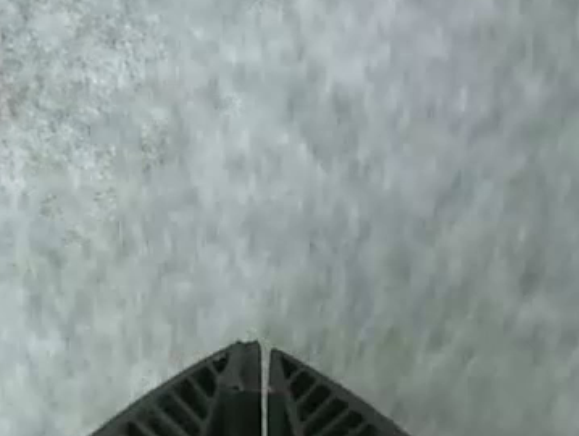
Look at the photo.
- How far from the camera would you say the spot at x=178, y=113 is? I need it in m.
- It's roughly 0.153 metres from the lens.
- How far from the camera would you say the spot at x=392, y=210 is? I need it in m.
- It's roughly 0.147 metres from the lens.
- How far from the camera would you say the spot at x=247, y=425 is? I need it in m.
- It's roughly 0.118 metres from the lens.
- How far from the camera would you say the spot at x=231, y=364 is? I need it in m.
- It's roughly 0.121 metres from the lens.
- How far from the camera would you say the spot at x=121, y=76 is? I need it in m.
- It's roughly 0.155 metres from the lens.
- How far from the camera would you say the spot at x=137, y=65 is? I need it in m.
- It's roughly 0.155 metres from the lens.
